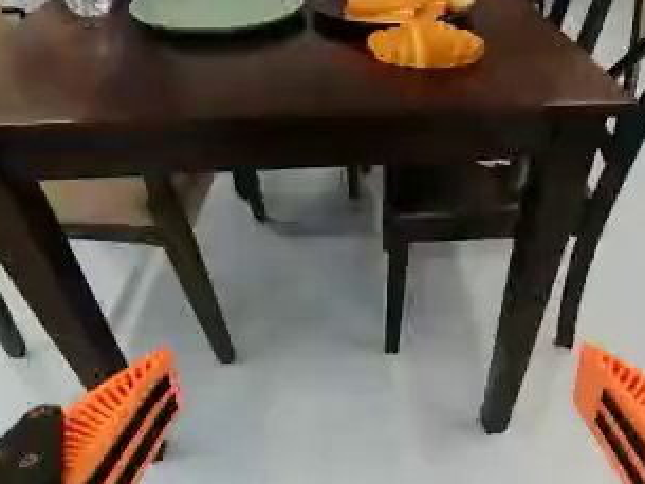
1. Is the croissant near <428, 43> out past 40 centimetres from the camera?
Yes.
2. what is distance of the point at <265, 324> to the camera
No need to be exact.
Approx. 125 centimetres.
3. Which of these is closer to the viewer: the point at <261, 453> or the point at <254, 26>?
The point at <254, 26>.
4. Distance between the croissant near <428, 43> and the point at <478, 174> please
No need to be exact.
Approx. 44 centimetres.
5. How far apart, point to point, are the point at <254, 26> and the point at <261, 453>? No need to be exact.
Approx. 76 centimetres.
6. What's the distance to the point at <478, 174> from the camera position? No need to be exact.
Approx. 98 centimetres.
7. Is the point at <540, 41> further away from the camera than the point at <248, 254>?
No.
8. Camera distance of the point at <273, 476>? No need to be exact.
Approx. 96 centimetres.
